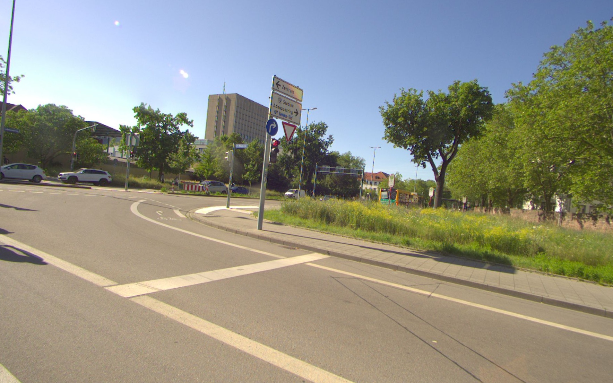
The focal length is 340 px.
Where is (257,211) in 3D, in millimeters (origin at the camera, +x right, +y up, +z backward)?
(-2716, -1078, -18798)

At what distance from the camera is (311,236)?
11.9 m

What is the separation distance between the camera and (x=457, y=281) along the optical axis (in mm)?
7982

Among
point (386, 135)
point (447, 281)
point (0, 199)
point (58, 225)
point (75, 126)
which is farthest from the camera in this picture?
point (75, 126)

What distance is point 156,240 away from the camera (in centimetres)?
839

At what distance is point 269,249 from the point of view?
9363 mm

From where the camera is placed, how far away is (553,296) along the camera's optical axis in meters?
7.30

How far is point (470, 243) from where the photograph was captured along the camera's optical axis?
1202cm

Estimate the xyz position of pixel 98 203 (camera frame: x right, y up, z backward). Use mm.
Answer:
(-9100, -511, -14768)

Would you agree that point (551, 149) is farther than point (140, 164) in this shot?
No

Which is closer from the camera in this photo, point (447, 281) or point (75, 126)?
point (447, 281)

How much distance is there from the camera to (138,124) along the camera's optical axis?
169 ft

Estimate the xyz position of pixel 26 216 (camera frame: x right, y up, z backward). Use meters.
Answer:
(-7.85, -0.66, -9.41)

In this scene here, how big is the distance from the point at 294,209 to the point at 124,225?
25.9ft

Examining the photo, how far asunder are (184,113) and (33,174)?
29205 mm

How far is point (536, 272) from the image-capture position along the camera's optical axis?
962 cm

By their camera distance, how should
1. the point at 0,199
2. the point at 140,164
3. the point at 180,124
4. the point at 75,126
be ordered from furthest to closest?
1. the point at 180,124
2. the point at 140,164
3. the point at 75,126
4. the point at 0,199

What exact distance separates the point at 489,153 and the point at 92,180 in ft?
153

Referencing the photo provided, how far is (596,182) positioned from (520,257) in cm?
2895

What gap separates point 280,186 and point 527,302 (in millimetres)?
72951

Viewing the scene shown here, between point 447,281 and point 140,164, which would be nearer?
point 447,281

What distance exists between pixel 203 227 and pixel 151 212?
12.3ft

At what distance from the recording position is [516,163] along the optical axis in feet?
120
